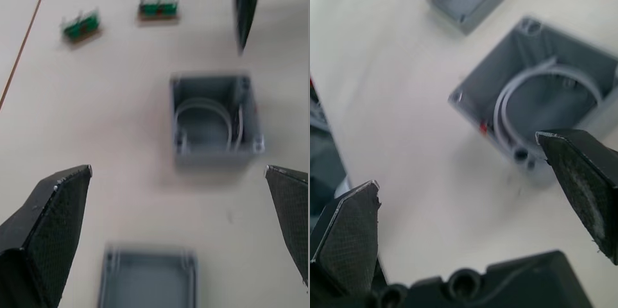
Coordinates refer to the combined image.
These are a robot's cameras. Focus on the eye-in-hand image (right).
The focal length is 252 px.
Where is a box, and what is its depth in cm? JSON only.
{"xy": [551, 96], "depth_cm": 16.1}
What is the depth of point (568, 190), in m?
0.087
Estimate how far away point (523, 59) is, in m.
0.170
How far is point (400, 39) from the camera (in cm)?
26.9
